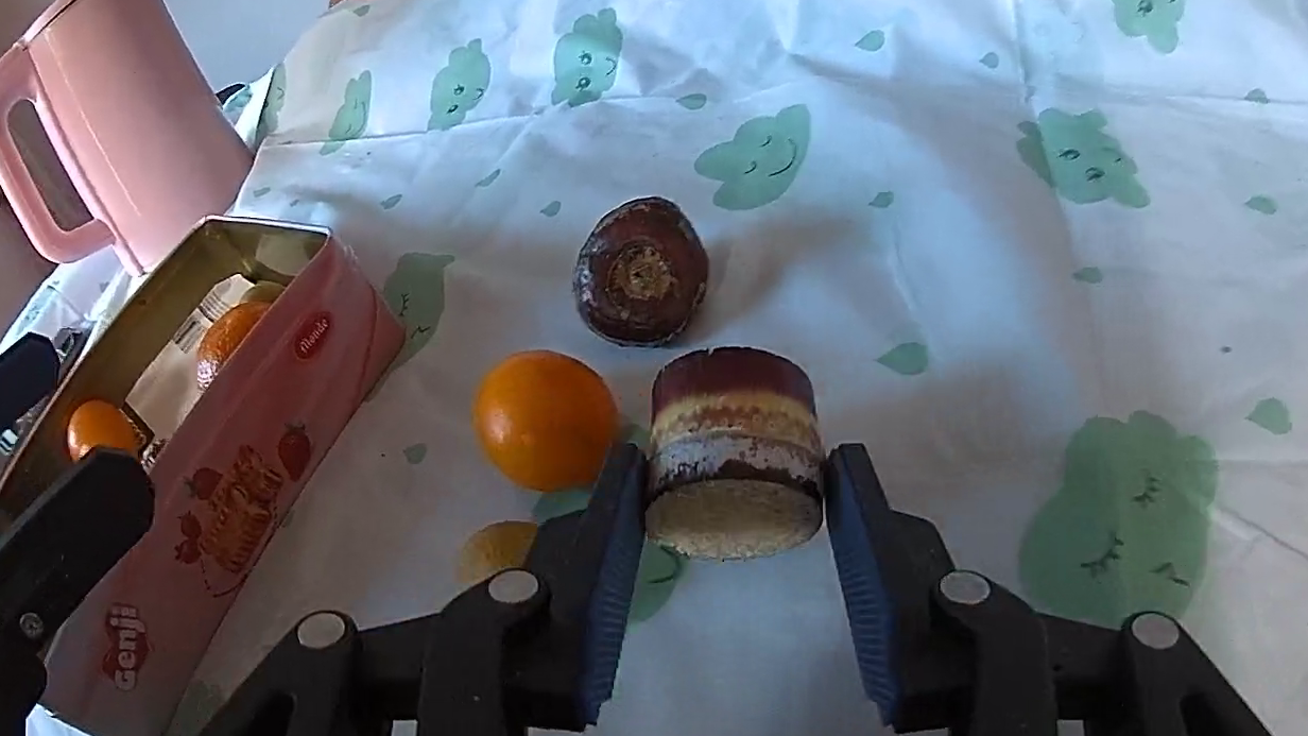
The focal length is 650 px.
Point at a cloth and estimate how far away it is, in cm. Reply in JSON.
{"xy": [1063, 237], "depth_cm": 18.1}
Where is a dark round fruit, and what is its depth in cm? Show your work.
Pixel: (638, 279)
Opposite edges: (604, 337), (680, 210)
Size in the image = √((680 − 604)² + (337 − 210)²) = 148 px
True size ≈ 4.2 cm
Distance from the camera = focal length × true size / size in the image = 650 × 4.2 / 148 = 18.4 cm
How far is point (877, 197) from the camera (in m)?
0.212
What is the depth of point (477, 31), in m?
0.356
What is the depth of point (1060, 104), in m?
0.237
